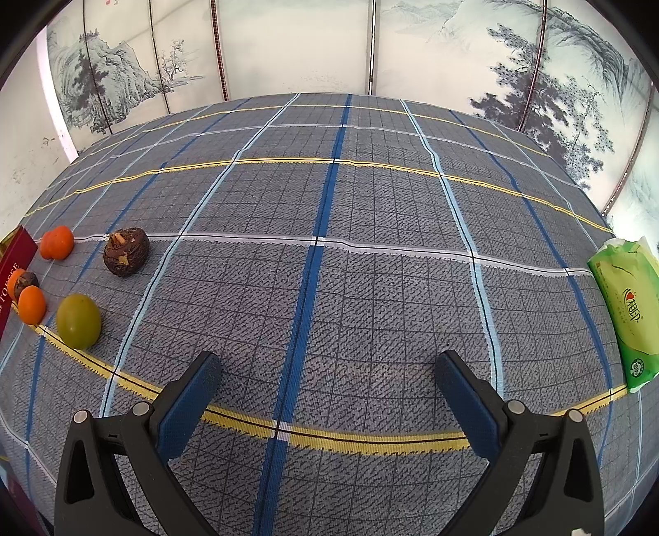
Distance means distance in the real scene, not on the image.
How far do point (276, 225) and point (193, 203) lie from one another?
3.49 inches

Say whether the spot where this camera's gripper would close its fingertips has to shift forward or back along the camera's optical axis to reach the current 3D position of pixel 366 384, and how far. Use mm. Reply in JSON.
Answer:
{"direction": "back", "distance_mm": 23}

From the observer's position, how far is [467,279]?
140 millimetres

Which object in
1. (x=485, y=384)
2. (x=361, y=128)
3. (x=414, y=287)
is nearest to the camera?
(x=485, y=384)

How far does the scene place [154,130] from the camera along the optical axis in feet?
1.211

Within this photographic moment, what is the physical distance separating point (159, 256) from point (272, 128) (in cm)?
23.2

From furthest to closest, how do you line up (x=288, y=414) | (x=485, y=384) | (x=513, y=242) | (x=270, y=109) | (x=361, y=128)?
1. (x=270, y=109)
2. (x=361, y=128)
3. (x=513, y=242)
4. (x=288, y=414)
5. (x=485, y=384)

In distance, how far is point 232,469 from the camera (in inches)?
3.21

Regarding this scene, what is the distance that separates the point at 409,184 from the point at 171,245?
198 millimetres

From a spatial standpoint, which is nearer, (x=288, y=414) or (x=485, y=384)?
(x=485, y=384)

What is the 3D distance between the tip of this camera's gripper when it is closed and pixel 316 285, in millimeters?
36

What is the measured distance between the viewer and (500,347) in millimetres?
112

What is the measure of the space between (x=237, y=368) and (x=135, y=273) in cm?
11.3

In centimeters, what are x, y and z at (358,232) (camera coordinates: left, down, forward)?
(-2.0, -3.1, 16.3)

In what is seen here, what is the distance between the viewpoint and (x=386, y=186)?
197mm

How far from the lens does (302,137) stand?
0.859 feet

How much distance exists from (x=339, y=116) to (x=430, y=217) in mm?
241

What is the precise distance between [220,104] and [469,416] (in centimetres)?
63.0

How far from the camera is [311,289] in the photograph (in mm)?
137

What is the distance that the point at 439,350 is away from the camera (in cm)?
11.4

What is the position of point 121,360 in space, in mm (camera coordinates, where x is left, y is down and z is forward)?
(122, 48, 108)

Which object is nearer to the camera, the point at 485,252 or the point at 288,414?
the point at 288,414

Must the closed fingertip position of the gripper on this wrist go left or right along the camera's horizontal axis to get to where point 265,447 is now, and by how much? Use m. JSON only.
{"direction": "left", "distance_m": 0.028}

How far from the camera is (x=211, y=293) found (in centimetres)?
13.6

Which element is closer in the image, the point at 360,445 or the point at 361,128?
the point at 360,445

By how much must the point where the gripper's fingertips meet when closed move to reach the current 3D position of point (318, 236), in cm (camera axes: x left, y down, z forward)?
(0.7, -6.5, 3.2)

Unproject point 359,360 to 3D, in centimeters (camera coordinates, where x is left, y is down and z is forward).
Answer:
(-1.5, 3.7, 11.4)
